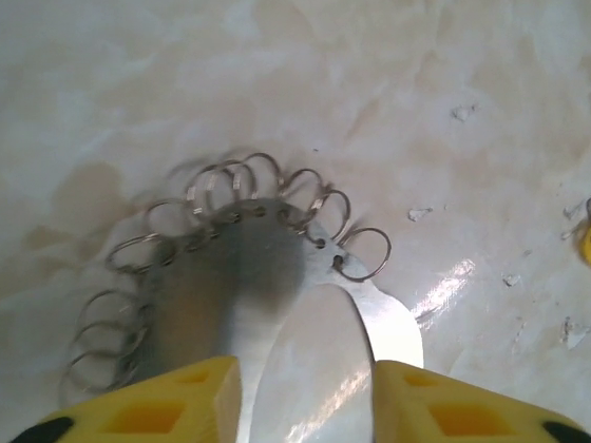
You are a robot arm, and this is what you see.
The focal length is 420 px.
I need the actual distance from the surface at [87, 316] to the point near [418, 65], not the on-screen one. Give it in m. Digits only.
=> 0.167
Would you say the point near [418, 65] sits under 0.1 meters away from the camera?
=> no
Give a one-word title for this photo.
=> Rings
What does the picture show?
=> A flat, curved metal piece with thin wire rings looped through holes along its edge lies on a pale mottled surface, with yellow gripper fingers at the bottom.
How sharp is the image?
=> Somewhat blurry, especially at left
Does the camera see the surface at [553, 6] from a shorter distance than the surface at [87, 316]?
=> no
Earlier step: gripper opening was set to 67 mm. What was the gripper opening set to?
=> The gripper opening was set to 67 mm.
